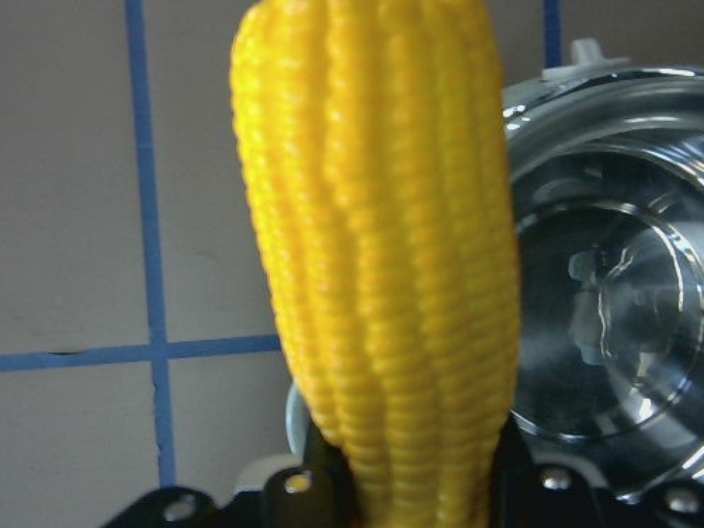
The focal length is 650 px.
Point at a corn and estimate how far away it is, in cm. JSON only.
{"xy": [366, 75], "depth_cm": 9.8}
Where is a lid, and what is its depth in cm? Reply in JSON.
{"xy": [655, 177], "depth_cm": 33.8}
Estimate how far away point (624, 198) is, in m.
0.350
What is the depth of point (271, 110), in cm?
10.2
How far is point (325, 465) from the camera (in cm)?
12.1
